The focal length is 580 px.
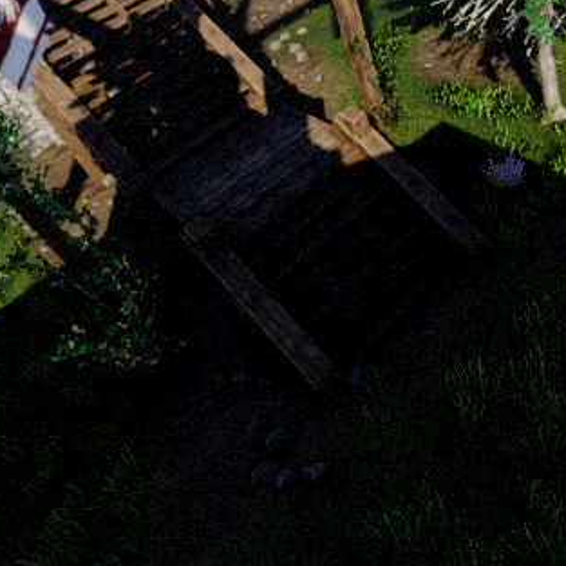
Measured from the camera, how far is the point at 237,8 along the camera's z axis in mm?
18120

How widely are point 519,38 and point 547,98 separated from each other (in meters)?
3.24

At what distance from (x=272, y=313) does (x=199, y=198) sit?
2734 millimetres

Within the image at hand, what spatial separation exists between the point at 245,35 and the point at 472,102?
844 centimetres

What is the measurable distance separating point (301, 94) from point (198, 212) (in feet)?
16.6

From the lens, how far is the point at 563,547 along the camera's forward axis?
4625mm

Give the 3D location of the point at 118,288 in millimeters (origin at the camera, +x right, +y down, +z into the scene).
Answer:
(-2429, -25, 9553)

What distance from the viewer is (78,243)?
8.80 m

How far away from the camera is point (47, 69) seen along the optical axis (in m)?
11.2

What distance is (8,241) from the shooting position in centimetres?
1545

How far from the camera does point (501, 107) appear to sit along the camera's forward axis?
428 inches

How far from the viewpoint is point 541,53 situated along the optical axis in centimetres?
947

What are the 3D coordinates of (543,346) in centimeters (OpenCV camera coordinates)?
(306, 72, 656)

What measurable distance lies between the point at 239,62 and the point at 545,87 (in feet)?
19.7

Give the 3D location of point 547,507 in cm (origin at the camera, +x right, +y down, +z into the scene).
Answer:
(232, 192, 510)

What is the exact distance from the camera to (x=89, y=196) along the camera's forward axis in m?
15.5

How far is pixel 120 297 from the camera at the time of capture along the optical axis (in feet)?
31.8

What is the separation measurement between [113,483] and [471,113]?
8513mm
